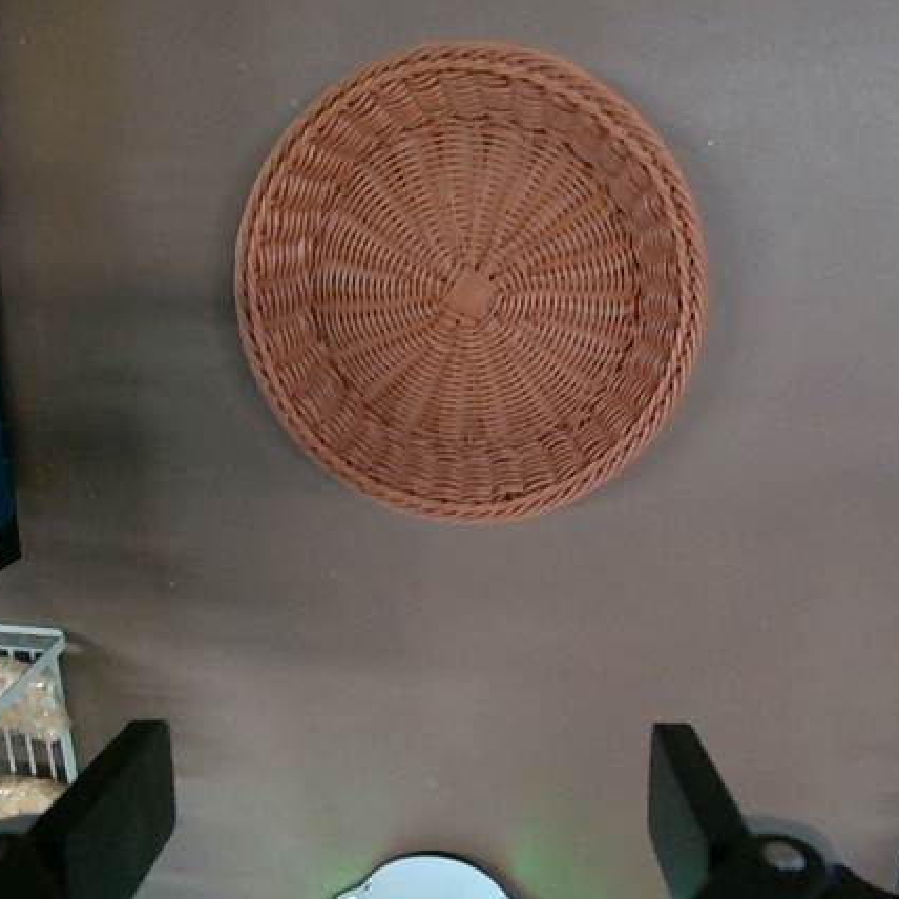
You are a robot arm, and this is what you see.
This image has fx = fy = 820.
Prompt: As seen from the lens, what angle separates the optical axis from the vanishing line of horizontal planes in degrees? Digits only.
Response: 70

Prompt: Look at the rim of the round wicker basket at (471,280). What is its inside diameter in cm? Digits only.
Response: 27.4

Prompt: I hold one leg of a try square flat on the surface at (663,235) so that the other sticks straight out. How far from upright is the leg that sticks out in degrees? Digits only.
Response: 63

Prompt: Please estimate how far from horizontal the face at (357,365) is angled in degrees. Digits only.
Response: 2

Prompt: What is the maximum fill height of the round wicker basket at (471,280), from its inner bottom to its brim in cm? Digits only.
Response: 4.6

